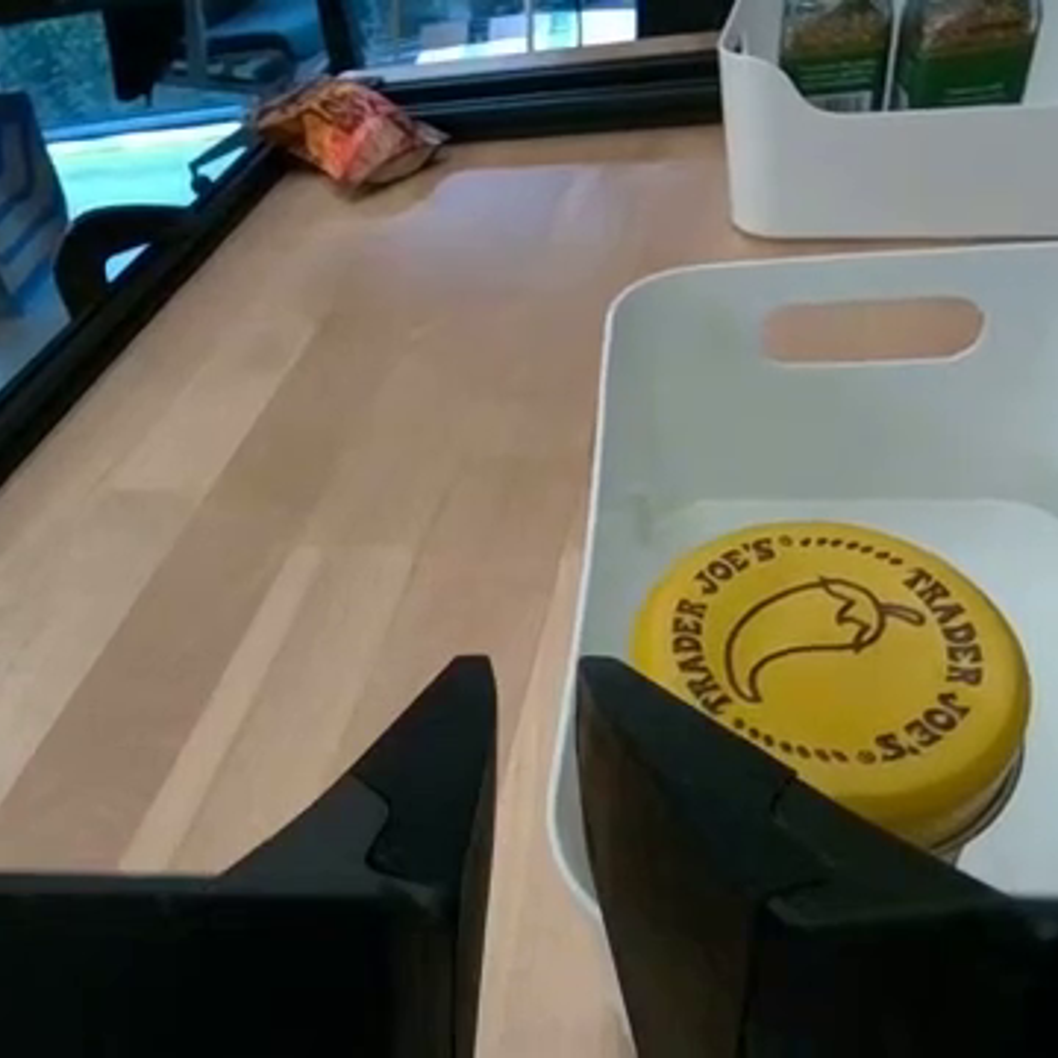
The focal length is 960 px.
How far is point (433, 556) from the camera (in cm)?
31.8
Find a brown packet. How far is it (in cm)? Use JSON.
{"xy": [336, 121], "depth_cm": 58.4}
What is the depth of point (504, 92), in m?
0.60
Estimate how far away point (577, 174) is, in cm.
52.7
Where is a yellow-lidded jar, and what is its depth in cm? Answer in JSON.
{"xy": [818, 633], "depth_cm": 12.5}
